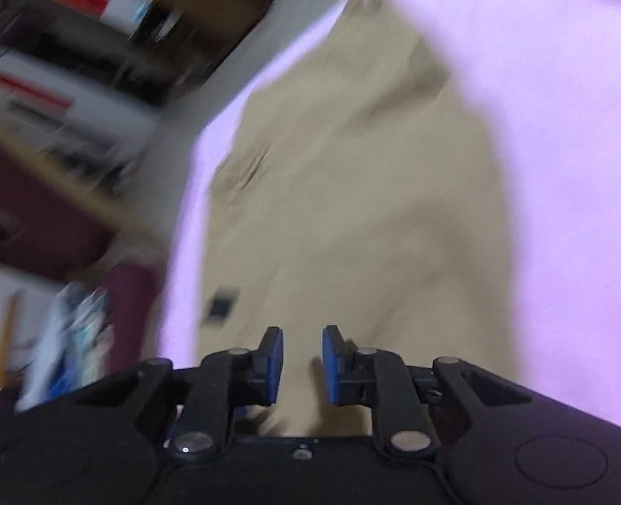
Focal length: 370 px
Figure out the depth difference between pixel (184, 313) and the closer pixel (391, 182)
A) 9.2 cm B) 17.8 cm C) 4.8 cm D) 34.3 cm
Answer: B
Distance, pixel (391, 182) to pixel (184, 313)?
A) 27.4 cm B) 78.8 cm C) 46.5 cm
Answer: A
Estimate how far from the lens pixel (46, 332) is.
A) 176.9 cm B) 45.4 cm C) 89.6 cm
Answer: B
